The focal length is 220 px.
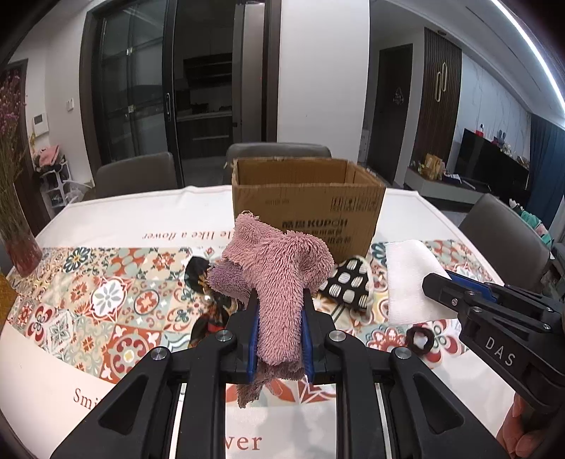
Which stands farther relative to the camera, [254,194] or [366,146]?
[366,146]

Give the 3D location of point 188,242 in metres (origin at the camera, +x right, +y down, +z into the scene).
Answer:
(-0.188, 0.004, 0.422)

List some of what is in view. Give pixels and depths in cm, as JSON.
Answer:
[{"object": "tablecloth", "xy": [184, 234], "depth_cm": 44.3}]

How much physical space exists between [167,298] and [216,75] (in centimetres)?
355.7

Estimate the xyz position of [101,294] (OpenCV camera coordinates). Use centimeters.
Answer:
(-32.7, 10.0, 28.8)

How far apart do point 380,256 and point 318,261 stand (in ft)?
1.11

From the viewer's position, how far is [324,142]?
4.422ft

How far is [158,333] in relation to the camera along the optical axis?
0.25 m

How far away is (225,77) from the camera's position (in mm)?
2614

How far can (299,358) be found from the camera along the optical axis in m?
0.08

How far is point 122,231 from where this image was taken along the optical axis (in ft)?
1.46

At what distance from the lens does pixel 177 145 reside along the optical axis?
1.35 meters

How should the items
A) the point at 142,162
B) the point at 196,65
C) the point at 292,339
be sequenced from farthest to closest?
the point at 196,65 > the point at 142,162 > the point at 292,339

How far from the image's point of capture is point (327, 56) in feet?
3.19

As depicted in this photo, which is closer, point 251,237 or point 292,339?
point 292,339

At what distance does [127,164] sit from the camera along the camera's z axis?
0.61m

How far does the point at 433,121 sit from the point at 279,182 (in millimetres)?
2668

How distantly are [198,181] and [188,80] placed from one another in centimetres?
186.0
